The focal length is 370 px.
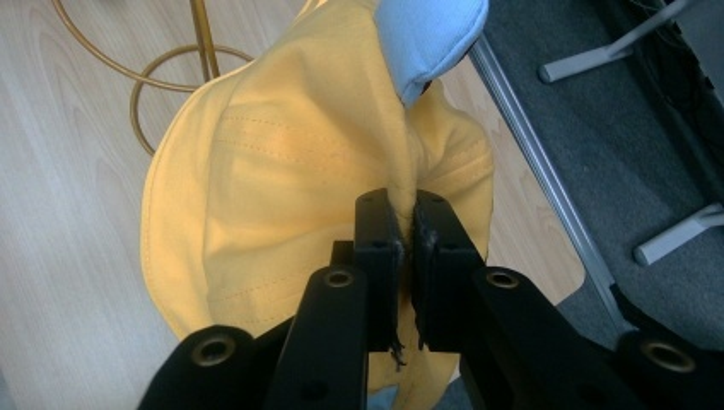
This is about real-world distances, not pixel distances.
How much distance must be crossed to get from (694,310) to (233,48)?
1.707 m

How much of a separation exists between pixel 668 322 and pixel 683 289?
0.150 meters

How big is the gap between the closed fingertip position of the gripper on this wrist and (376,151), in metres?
0.025

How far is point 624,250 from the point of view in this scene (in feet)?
4.267

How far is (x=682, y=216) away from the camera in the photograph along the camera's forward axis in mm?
1415

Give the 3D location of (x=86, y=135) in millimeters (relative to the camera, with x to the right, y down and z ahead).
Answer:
(-275, -69, 367)

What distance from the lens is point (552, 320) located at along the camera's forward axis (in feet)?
0.199

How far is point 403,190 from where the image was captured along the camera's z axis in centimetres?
10.5

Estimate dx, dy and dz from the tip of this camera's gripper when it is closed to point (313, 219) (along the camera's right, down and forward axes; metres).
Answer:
(-0.026, -0.001, 0.023)

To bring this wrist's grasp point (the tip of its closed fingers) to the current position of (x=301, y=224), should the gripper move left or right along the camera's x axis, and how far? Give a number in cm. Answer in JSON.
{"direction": "left", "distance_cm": 3.1}

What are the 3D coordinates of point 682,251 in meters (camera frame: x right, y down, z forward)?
(1.193, 0.176, 1.370)

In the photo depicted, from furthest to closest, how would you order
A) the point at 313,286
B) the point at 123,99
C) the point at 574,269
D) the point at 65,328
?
the point at 574,269
the point at 123,99
the point at 65,328
the point at 313,286

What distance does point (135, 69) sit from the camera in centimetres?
39.6

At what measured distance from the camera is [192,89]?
0.404 meters

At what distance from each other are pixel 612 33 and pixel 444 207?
1.919m

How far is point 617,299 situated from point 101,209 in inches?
56.98

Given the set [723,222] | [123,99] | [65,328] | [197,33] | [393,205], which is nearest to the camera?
[393,205]

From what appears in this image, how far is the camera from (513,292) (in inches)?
2.67

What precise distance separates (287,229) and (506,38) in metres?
1.507

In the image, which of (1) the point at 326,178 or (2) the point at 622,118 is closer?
(1) the point at 326,178

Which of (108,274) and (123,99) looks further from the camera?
(123,99)

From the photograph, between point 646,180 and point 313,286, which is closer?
point 313,286

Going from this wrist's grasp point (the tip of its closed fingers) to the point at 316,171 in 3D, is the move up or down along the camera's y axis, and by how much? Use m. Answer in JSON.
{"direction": "up", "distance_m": 0.018}

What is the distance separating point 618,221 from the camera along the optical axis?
1324mm

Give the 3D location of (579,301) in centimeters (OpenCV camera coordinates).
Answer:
(70.8, 31.4, 119.6)

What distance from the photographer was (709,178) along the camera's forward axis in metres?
1.506

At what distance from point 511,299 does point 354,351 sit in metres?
0.030
